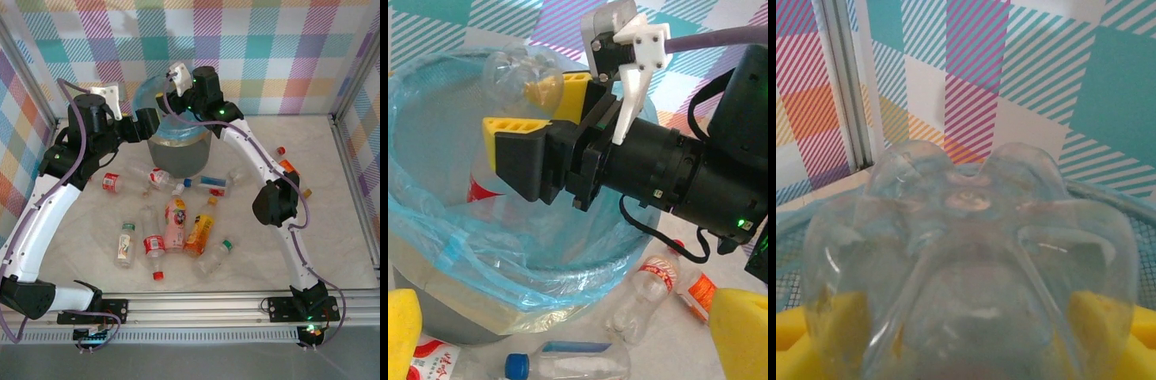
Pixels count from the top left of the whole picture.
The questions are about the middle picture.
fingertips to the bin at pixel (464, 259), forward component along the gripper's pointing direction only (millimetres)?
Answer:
Still 96 mm.
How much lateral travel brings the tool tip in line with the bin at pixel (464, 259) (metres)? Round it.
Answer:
Just about 0.06 m left.
